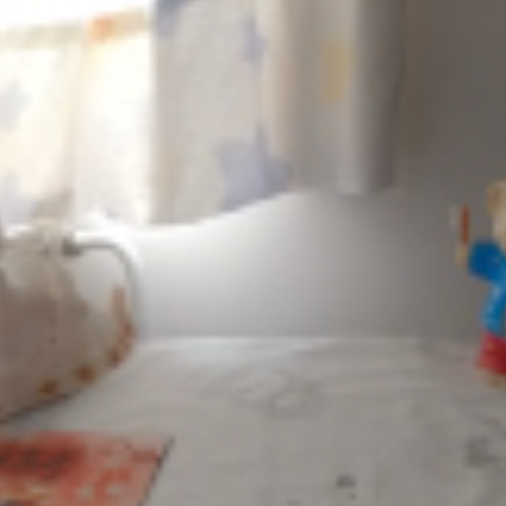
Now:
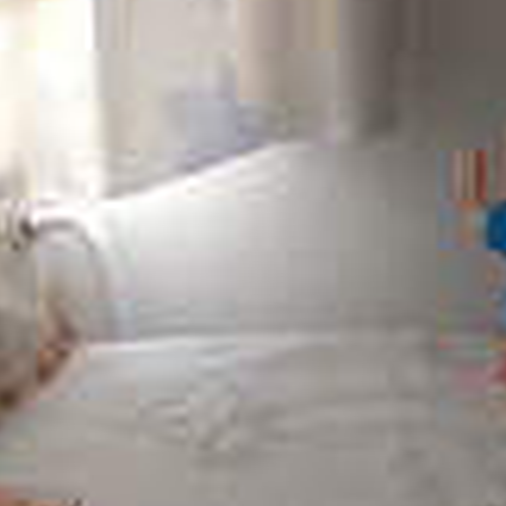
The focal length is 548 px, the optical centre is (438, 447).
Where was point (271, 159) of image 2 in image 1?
[290, 203]
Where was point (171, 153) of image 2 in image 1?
[218, 192]
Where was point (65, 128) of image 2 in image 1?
[118, 161]
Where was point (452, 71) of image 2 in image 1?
[437, 137]
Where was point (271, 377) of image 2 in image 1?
[310, 364]
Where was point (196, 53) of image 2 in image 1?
[239, 110]
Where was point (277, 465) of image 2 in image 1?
[326, 415]
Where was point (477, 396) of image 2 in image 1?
[462, 377]
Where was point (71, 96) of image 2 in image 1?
[126, 134]
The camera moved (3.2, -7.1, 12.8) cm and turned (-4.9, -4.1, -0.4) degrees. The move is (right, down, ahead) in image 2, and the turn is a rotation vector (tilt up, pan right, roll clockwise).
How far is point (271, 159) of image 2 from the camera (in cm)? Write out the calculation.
Match in image 1: (290, 203)
Lens distortion: too large to triangulate
Depth by eye: about 52.0 cm
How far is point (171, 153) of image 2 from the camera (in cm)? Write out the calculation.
Match in image 1: (218, 192)
Lens distortion: too large to triangulate
Depth by eye: about 39.5 cm
